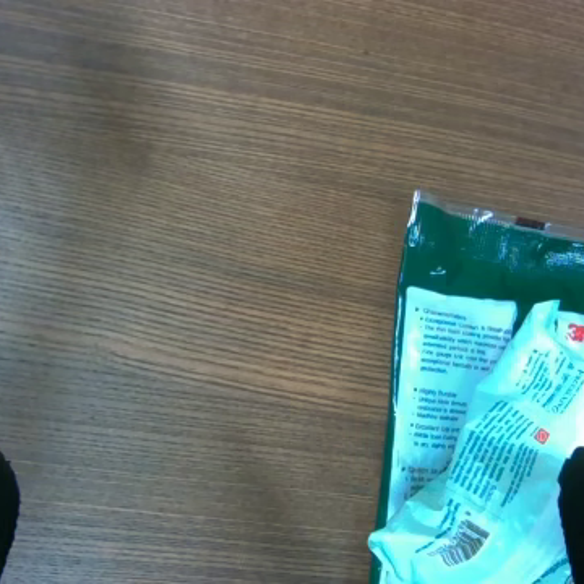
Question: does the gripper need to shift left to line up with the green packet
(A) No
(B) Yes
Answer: A

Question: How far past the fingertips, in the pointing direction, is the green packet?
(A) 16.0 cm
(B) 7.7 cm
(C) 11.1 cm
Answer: A

